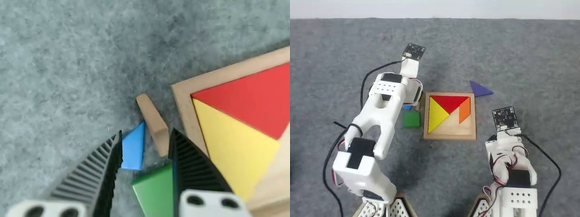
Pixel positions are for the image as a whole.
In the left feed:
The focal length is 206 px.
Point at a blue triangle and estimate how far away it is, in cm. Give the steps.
Position in the image: (133, 147)
Edges: (131, 169), (133, 129)
Size in the image = √((133 − 131)² + (169 − 129)²) = 40 px
Actual size ≈ 2.7 cm
Distance from the camera = focal length × actual size / size in the image = 206 × 2.7 / 40 = 13.9 cm
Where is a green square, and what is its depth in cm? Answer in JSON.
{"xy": [157, 192], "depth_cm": 13.8}
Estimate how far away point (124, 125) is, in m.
0.14
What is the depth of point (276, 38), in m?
0.13
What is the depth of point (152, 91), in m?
0.14
